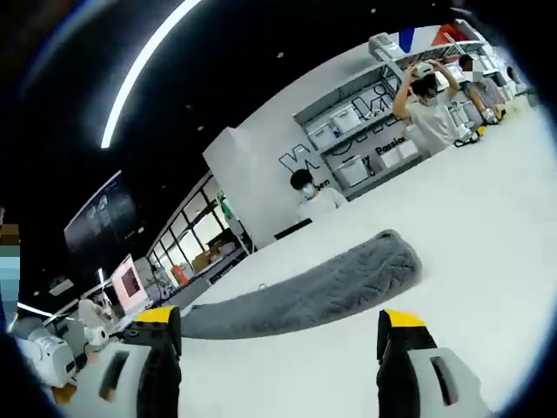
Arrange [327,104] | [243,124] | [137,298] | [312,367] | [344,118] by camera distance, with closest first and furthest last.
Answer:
[312,367] < [137,298] < [344,118] < [327,104] < [243,124]

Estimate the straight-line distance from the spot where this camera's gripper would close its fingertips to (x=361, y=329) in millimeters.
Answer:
112

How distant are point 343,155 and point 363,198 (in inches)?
67.30

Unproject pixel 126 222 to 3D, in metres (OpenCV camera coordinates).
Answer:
(-0.715, -0.005, 0.631)

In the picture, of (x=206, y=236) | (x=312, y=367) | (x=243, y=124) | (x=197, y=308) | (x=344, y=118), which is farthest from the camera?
(x=206, y=236)

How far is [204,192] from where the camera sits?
13.210ft

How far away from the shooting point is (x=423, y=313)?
0.416ft

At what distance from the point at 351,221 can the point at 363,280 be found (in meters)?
0.411

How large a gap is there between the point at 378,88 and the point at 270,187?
2275mm

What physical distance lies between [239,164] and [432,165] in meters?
2.720

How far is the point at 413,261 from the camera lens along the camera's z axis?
0.174 metres

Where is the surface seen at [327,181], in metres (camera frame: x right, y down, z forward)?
(0.660, -0.583, 2.452)

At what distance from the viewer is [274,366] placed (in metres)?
0.182

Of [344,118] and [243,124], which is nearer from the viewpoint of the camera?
[344,118]

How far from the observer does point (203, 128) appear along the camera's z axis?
2495 millimetres

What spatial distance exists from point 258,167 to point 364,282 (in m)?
2.725

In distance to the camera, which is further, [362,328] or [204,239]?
[204,239]

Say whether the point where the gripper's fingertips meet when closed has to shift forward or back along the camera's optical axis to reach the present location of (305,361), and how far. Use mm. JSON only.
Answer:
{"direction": "forward", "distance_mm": 40}

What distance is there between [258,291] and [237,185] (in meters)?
2.692

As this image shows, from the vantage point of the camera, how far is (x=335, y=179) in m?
2.333

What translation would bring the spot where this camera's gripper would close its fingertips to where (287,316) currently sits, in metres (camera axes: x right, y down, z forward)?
(0.000, 0.087, 0.127)

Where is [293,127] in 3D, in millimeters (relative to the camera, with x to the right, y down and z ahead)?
(199, -1420, 2448)

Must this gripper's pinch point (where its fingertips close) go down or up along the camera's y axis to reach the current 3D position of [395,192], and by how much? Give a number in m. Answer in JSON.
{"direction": "up", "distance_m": 0.171}

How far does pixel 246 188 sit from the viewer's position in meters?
2.874

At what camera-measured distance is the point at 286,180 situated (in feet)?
8.689

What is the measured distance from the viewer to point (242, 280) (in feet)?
2.354

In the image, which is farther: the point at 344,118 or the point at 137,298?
the point at 344,118
